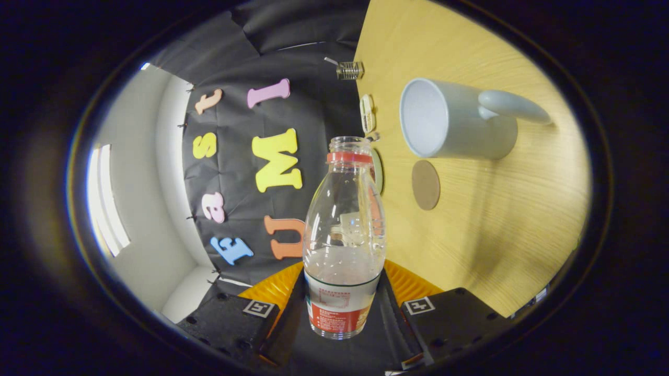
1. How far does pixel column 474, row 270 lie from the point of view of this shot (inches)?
5.5
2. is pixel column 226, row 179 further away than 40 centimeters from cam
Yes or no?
Yes.
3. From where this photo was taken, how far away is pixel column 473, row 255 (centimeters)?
14.9
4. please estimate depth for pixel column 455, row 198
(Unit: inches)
7.5
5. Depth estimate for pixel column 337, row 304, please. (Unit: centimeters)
9.7
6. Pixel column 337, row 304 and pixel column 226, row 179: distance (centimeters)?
110.7
